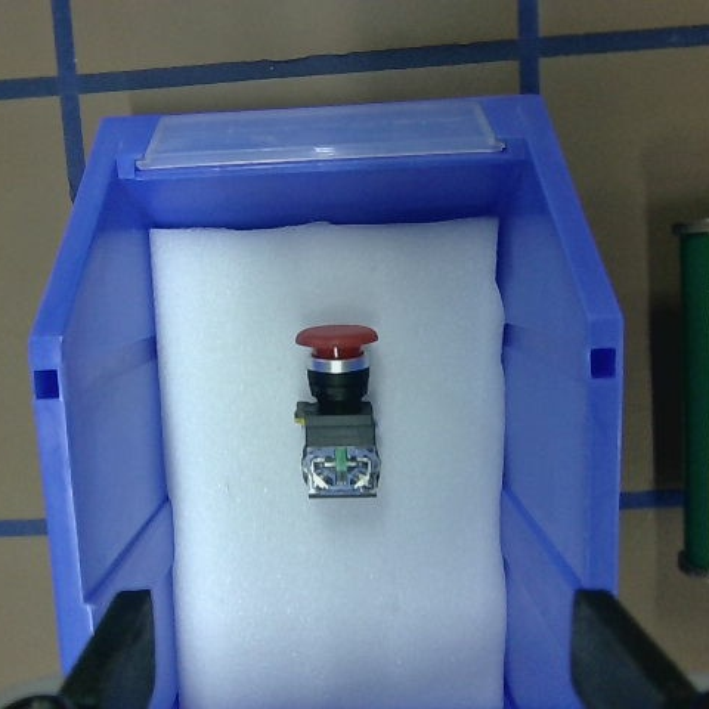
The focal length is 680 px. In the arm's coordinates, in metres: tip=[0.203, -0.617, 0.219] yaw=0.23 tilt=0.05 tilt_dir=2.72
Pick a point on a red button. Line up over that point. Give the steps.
Red button: pixel (337, 414)
Where the gripper would land: (357, 453)
Gap right in the picture ≈ -0.009 m
Gap up in the picture ≈ 0.018 m
Picture right, in the arm's axes = (cos(yaw), sin(yaw)) = (cos(0.23), sin(0.23)) = (0.974, 0.228)
Picture up, in the arm's axes = (-sin(yaw), cos(yaw)) = (-0.228, 0.974)
Move = gap right × picture right + gap up × picture up = -0.009 × (0.974, 0.228) + 0.018 × (-0.228, 0.974) = (-0.013, 0.015) m
Goal = tip + move = (0.203, -0.617) + (-0.013, 0.015) = (0.190, -0.602) m
Length of the move = √((-0.013)² + 0.015²) = 0.01985 m
Lined up before moving (within 0.02 m)? 0.01985 < 0.02, so yes
